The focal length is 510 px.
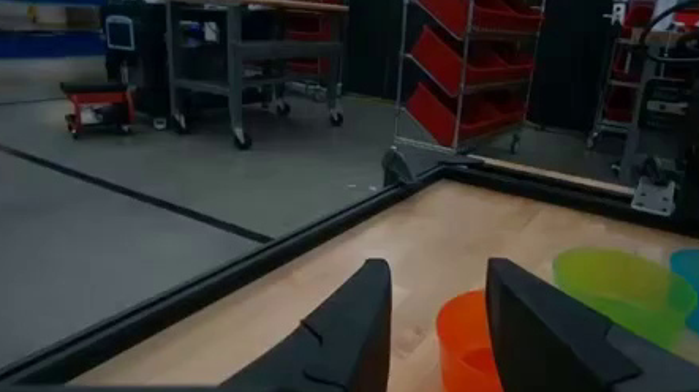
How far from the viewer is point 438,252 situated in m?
0.564

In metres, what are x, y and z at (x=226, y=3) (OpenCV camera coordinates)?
(-0.855, -1.355, 3.690)

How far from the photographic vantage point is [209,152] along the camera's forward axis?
3.702m

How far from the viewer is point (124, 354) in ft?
1.236

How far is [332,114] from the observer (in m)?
4.814

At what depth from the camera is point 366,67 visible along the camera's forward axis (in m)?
5.713

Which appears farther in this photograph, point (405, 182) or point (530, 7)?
point (530, 7)

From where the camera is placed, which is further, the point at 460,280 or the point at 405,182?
the point at 405,182

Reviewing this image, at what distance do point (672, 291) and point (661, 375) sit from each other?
0.437 meters

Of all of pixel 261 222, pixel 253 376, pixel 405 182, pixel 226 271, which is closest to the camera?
pixel 253 376

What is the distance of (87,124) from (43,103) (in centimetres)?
125.2

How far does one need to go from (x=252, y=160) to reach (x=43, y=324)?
1992 millimetres

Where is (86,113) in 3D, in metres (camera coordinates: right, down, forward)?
(-1.920, -0.610, 3.931)

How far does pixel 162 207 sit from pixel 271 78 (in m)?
2.043

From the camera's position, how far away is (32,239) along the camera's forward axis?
228.5 cm

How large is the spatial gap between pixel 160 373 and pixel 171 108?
3.989 m

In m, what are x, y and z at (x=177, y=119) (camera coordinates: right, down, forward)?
(-1.304, -0.589, 4.057)

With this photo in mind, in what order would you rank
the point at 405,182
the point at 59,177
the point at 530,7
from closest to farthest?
the point at 405,182 < the point at 59,177 < the point at 530,7

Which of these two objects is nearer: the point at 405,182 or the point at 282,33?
the point at 405,182

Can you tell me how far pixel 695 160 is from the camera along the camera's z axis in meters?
0.624

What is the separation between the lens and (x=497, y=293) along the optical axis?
0.094m

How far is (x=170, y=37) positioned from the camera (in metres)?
3.914

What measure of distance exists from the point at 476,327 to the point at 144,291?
1.771 metres
